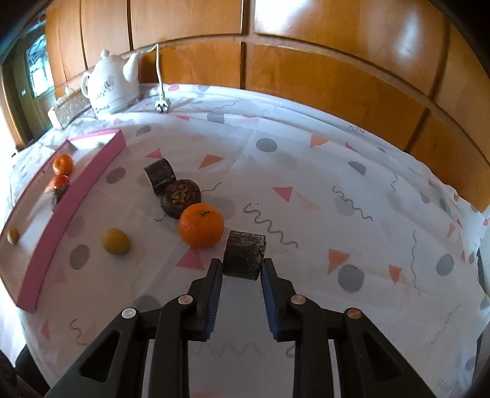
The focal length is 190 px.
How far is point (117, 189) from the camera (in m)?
0.200
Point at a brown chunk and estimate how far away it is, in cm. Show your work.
Location: (244, 256)
Endpoints: (239, 278), (248, 232)
Apparent size = sqrt((248 - 239)**2 + (278 - 232)**2) = 47 px
Physical size ~ 3.1 cm
Distance = focal length * physical size / apparent size = 190 * 3.1 / 47 = 12.5 cm
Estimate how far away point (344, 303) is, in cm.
13.7
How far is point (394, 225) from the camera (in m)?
0.185
